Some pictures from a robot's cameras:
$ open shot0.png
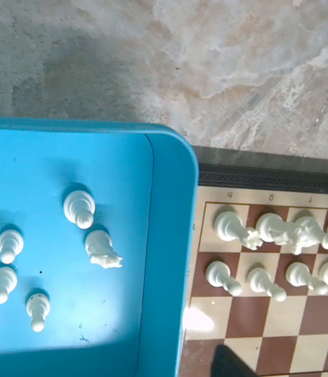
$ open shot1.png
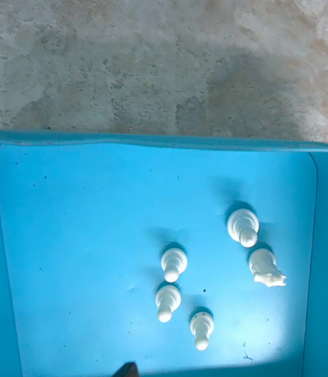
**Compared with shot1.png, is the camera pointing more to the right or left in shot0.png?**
right

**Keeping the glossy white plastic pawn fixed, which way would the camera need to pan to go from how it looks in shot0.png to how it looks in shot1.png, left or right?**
left

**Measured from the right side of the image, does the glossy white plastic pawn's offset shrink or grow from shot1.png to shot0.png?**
grow

